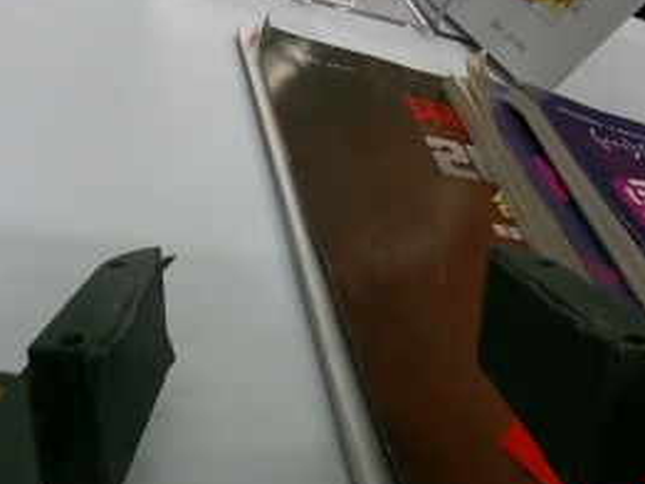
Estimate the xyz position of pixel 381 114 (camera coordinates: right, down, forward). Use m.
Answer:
(0.023, -0.051, 0.216)

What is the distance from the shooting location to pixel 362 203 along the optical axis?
0.569 feet

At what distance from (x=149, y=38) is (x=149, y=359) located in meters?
0.155

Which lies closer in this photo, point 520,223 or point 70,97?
point 70,97

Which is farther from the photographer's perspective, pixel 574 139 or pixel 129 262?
pixel 574 139

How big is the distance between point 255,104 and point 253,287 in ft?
0.276

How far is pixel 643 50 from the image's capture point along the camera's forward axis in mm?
482

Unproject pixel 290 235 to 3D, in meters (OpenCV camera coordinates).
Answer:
(-0.010, -0.002, 0.158)

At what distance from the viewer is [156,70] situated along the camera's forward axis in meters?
0.186

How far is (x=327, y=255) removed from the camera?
0.494 feet

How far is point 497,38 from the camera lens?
11.96 inches

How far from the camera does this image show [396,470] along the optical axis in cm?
11.7

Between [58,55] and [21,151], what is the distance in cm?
5.0

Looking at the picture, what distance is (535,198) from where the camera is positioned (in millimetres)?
200

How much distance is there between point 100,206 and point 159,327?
0.062 m

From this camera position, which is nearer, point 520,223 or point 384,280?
point 384,280

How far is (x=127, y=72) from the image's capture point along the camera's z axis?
0.583ft

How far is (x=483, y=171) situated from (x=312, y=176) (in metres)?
0.082

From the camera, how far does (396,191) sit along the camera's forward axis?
0.185m

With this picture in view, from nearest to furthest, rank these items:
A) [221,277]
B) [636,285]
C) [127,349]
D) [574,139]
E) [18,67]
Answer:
[127,349] → [221,277] → [18,67] → [636,285] → [574,139]

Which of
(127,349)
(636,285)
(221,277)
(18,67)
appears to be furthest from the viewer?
(636,285)

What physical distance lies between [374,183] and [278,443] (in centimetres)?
9.7

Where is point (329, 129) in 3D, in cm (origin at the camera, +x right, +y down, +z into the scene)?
(0.2, -4.0, 19.4)
